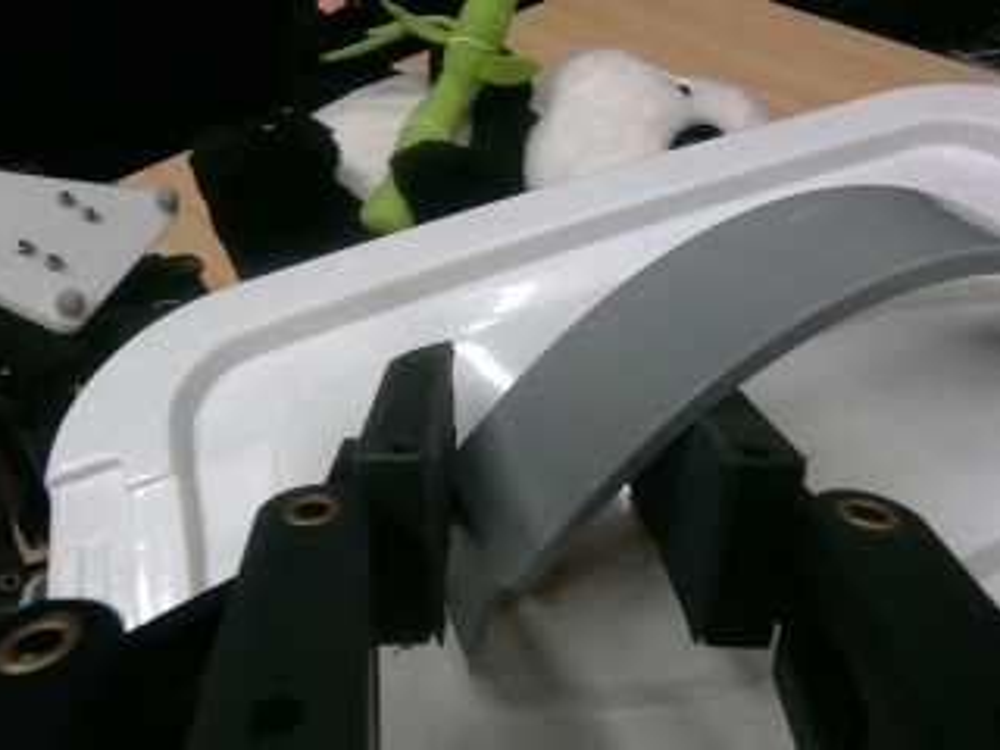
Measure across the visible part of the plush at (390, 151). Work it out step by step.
Actual span ~ 16.7 cm
Edge pixels: (207, 206), (665, 69)
Span in the image = sqrt((665 - 207)**2 + (206 - 69)**2) = 478 px
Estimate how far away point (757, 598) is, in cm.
7.4
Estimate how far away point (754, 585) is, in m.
0.074
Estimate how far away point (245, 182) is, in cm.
21.0
